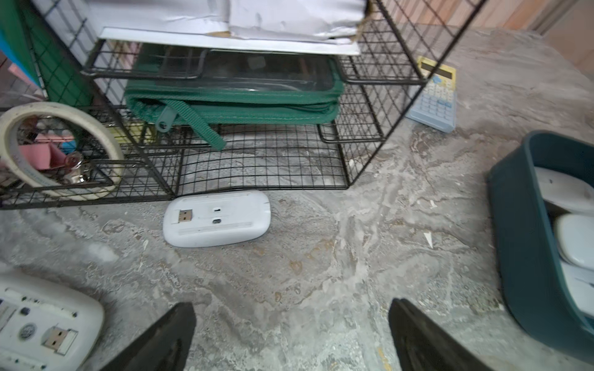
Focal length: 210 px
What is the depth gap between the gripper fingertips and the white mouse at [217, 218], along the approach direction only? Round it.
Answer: Depth-wise, along the approach, the white mouse at [217, 218] lies in front of the fingers by 11 cm.
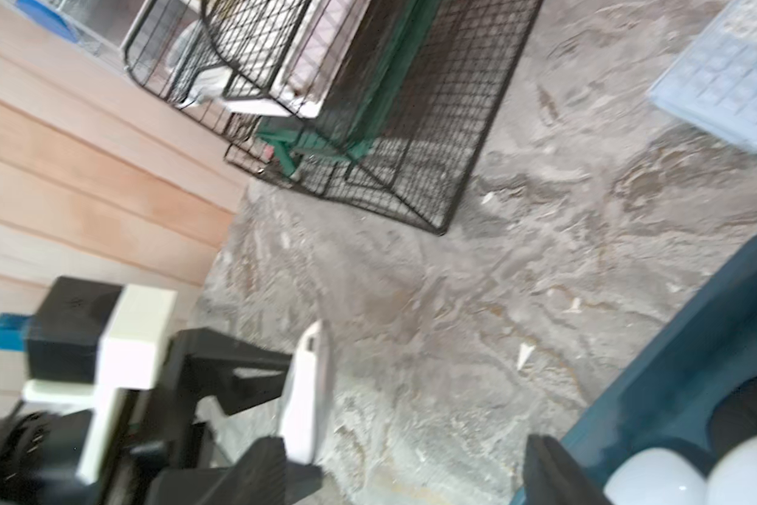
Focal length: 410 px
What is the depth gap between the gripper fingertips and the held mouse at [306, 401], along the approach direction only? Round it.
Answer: Depth-wise, along the approach, the held mouse at [306, 401] lies in front of the fingers by 8 cm.
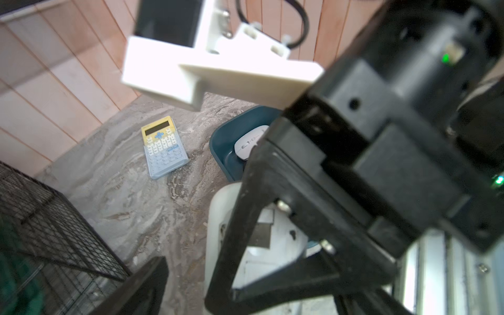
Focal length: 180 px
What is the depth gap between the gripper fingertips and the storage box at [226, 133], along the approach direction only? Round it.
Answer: Depth-wise, along the approach, the storage box at [226, 133] lies in front of the fingers by 27 cm.
